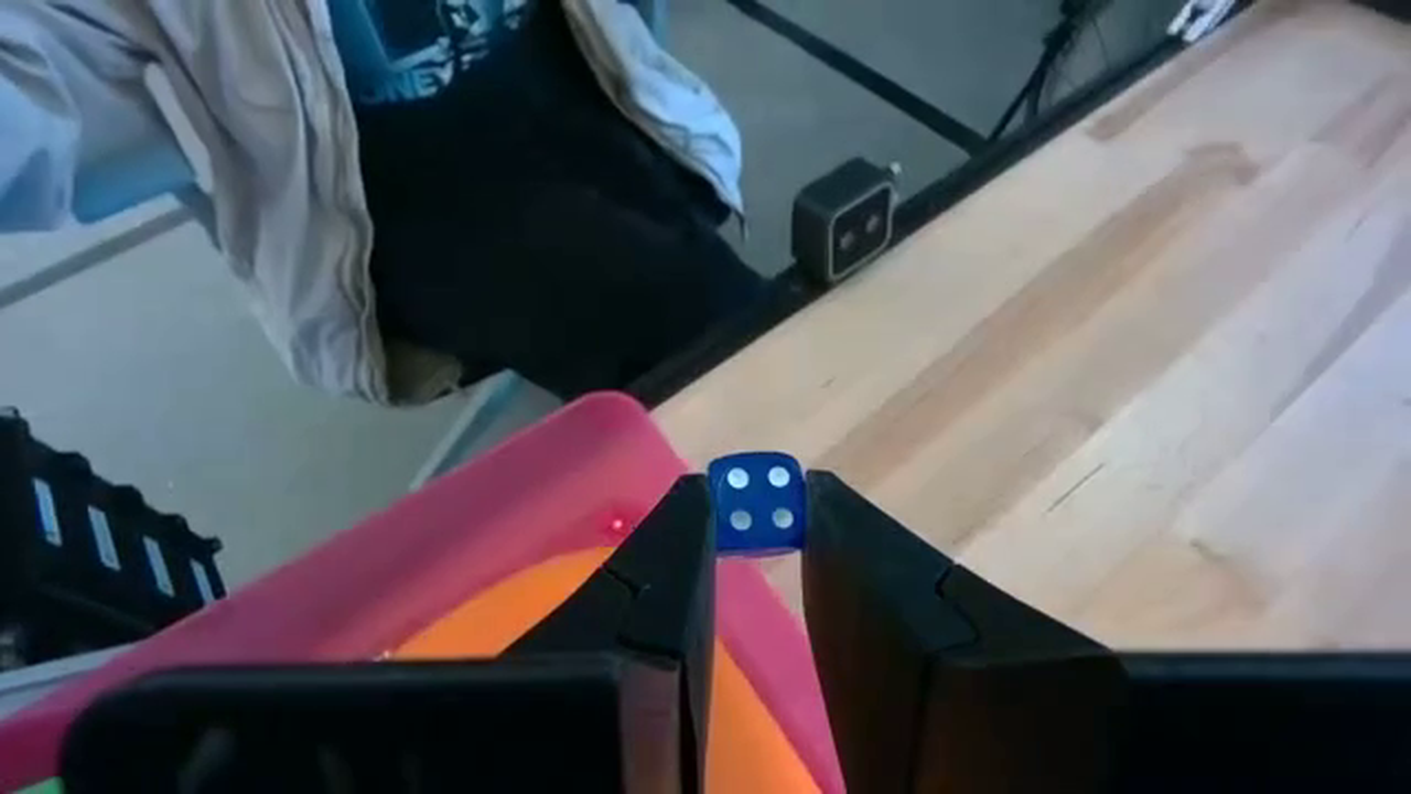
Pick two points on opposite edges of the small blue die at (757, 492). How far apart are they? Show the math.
True span ≈ 1.5 cm
Edge pixels: (757, 453), (757, 554)
Apparent span = 554 - 453 = 101 px
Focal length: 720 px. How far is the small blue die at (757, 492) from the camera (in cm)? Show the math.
Distance from the camera = focal length * true span / apparent span = 720 * 1.5 / 101 = 10.7 cm
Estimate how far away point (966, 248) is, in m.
0.392
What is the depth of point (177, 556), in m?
0.471
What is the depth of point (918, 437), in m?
0.330
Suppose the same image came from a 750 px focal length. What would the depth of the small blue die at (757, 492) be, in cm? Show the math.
Distance from the camera = focal length * true span / apparent span = 750 * 1.5 / 101 = 11.1 cm
